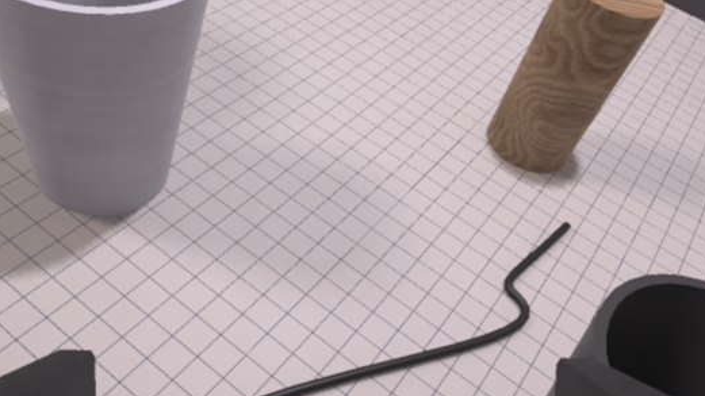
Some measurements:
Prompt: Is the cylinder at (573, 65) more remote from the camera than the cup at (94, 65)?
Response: Yep.

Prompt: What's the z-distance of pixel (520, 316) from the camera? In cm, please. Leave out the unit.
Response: 24.7

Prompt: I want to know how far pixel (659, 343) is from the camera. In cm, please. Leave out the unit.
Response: 18.7

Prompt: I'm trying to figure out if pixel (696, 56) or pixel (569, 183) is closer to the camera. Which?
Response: pixel (569, 183)

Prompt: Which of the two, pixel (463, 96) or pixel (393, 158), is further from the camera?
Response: pixel (463, 96)

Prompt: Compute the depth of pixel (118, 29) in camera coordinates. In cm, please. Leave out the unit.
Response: 17.2

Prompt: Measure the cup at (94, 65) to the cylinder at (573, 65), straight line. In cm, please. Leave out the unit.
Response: 18.6

